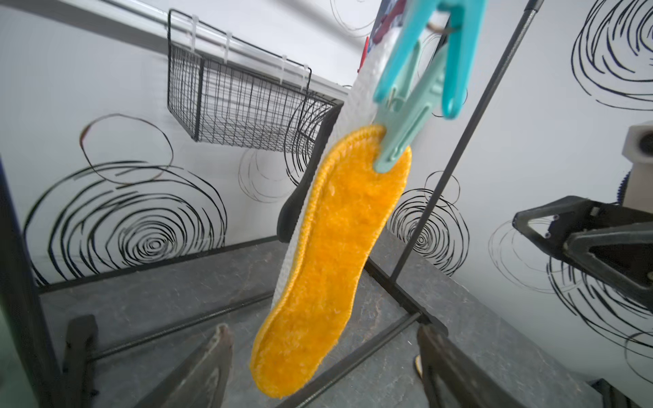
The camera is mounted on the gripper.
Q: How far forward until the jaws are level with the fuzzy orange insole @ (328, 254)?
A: 1.8 in
